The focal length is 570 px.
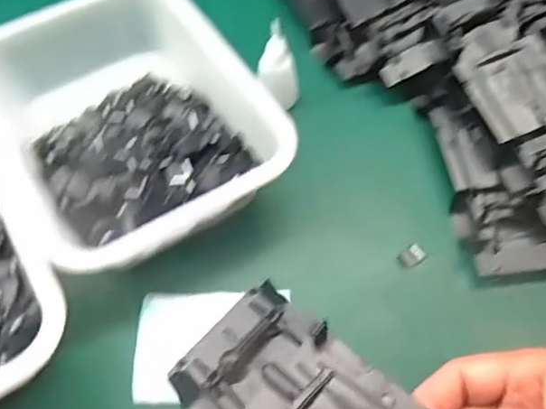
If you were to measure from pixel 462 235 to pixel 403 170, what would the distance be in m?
0.073

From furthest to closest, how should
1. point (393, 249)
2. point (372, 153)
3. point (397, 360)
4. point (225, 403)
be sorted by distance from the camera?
point (372, 153) → point (393, 249) → point (397, 360) → point (225, 403)

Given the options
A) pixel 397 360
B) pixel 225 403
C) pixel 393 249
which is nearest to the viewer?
pixel 225 403

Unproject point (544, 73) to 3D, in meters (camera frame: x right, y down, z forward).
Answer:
(0.206, -0.100, 0.430)

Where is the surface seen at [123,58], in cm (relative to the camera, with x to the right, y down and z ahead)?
(-13.6, -13.3, 51.3)

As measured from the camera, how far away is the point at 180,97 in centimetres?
48.8

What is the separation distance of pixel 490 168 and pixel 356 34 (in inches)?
6.85

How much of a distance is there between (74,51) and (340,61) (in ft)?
0.768

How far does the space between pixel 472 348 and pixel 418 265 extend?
0.066 meters

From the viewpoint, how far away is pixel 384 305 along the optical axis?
15.49 inches

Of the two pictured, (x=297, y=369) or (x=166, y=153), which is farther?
(x=166, y=153)

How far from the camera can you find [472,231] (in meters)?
0.407

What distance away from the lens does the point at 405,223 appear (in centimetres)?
42.6

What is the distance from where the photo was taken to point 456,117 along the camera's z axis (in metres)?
0.451

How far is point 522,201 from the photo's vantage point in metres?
0.398

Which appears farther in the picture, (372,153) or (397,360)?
(372,153)

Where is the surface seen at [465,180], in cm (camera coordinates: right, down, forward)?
(14.4, -1.9, 42.4)

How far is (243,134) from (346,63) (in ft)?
0.407

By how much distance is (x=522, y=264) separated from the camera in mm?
396

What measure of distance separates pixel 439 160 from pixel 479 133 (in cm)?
3.6

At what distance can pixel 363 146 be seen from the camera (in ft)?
1.545

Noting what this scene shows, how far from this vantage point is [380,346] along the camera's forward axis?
0.379 meters

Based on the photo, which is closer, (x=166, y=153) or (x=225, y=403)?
(x=225, y=403)
